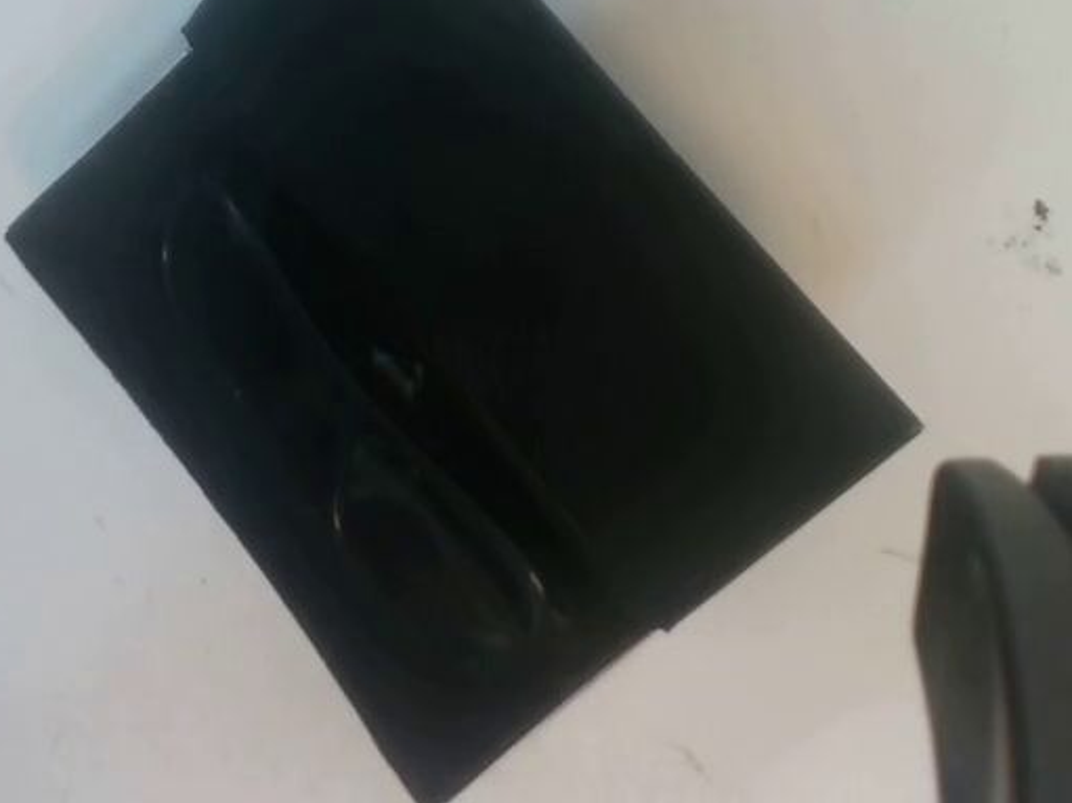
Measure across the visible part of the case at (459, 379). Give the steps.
True span ≈ 16.5 cm
Endpoints: (178, 64), (677, 622)
Apparent span = √((677 - 178)² + (622 - 64)²) = 749 px
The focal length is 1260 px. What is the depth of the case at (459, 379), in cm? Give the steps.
Distance from the camera = focal length × true span / apparent span = 1260 × 16.5 / 749 = 27.8 cm
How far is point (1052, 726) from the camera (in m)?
0.073
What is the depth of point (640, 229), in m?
0.253
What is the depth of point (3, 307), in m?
0.344
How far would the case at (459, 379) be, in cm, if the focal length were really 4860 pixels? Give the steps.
Distance from the camera = focal length × true span / apparent span = 4860 × 16.5 / 749 = 107.1 cm
